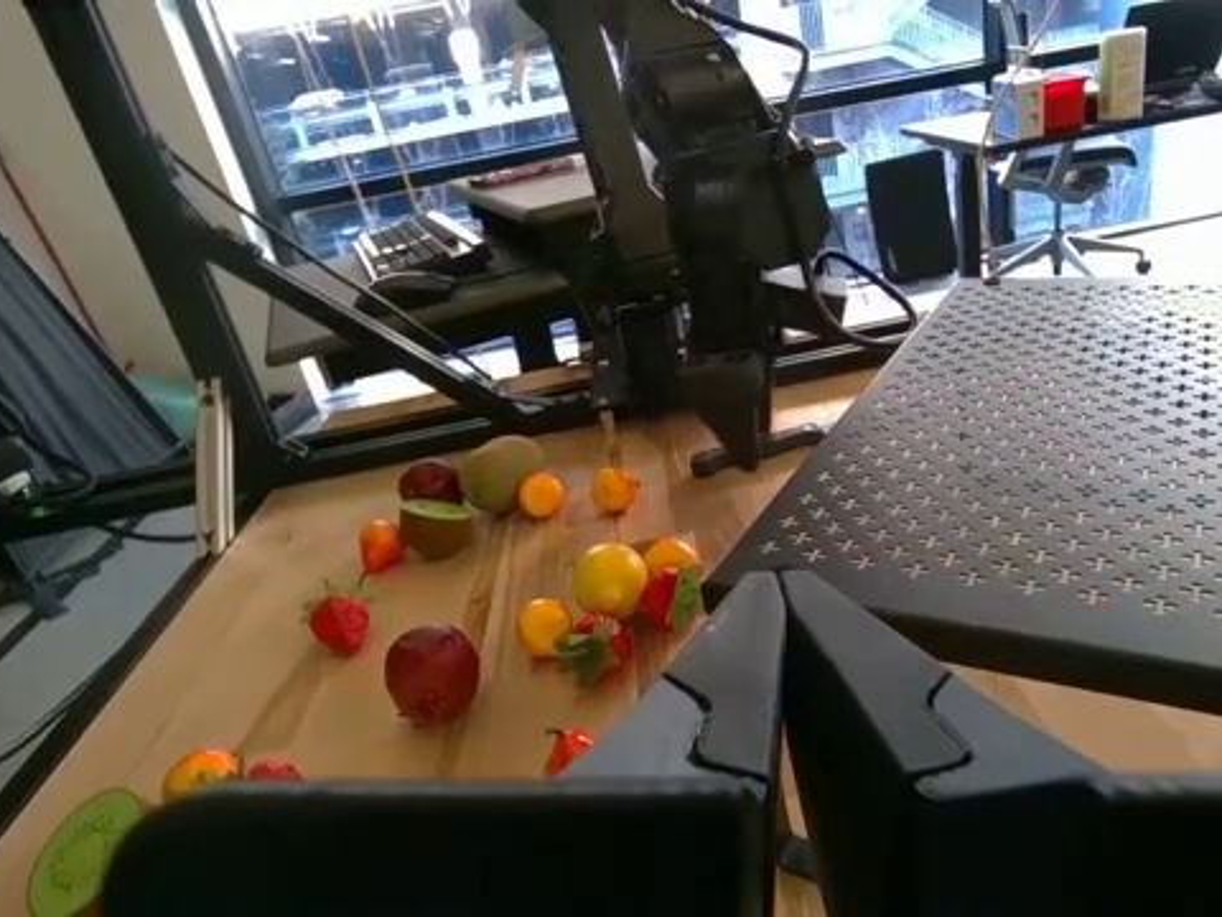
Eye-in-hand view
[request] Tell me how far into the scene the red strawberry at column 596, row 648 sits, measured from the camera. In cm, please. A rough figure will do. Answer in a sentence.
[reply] The red strawberry at column 596, row 648 sits 42 centimeters from the camera.
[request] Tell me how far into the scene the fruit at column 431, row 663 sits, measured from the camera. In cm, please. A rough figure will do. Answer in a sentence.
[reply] The fruit at column 431, row 663 sits 41 centimeters from the camera.
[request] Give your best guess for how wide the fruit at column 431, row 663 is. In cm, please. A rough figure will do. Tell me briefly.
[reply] The fruit at column 431, row 663 is roughly 4 centimeters across.
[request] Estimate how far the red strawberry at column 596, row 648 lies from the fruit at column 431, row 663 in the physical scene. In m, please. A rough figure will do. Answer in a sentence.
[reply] distance from the fruit at column 431, row 663 to the red strawberry at column 596, row 648 is roughly 0.08 meters
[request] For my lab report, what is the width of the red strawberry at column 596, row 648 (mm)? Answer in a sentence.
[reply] The breadth of the red strawberry at column 596, row 648 is about 34 millimeters.
